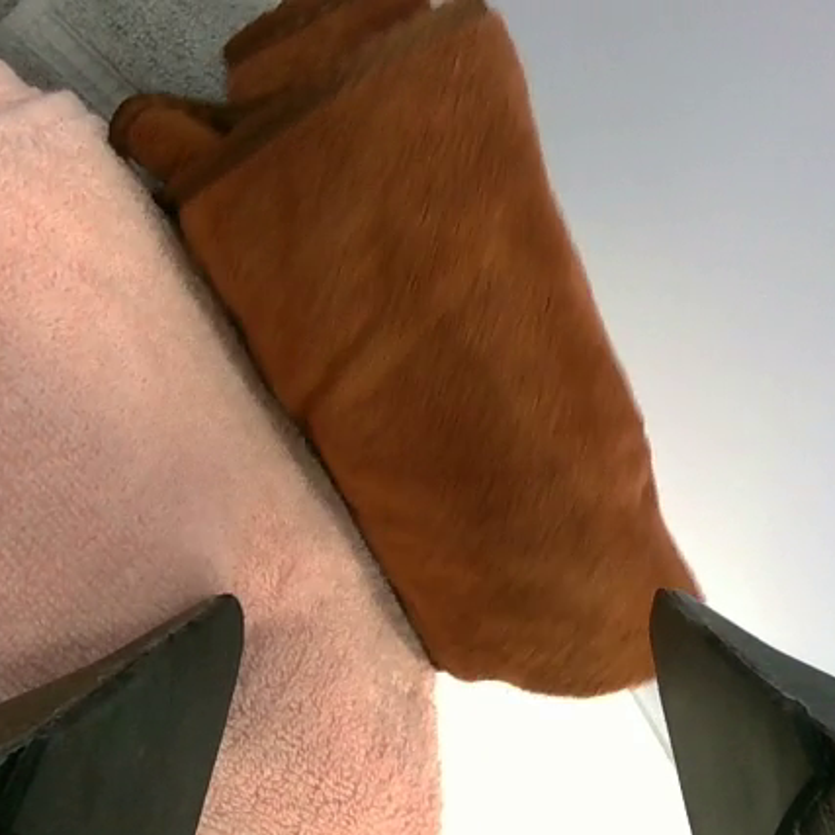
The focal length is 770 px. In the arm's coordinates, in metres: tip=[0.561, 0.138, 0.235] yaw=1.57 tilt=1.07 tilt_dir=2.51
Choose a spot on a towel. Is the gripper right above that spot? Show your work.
Towel: pixel (370, 219)
Where the gripper would land: (348, 580)
Gap right in the picture: about -0.015 m (measured in the arm's xy plane; from this camera angle, the point appears right of the landing spot)
Gap up in the picture: about 0.071 m
Picture right, in the arm's axes = (cos(yaw), sin(yaw)) = (cos(1.57), sin(1.57)) = (0.001, 1.000)
Picture up, in the arm's axes = (-sin(yaw), cos(yaw)) = (-1.000, 0.001)
Move = gap right * picture right + gap up * picture up = -0.015 * (0.001, 1.000) + 0.071 * (-1.000, 0.001) = (-0.071, -0.015) m
Goal = tip + move = (0.561, 0.138) + (-0.071, -0.015) = (0.490, 0.123) m
Length of the move = sqrt((-0.071)^2 + (-0.015)^2) = 0.073 m
Lined up (within 0.02 m)? 0.073 >= 0.02, so no
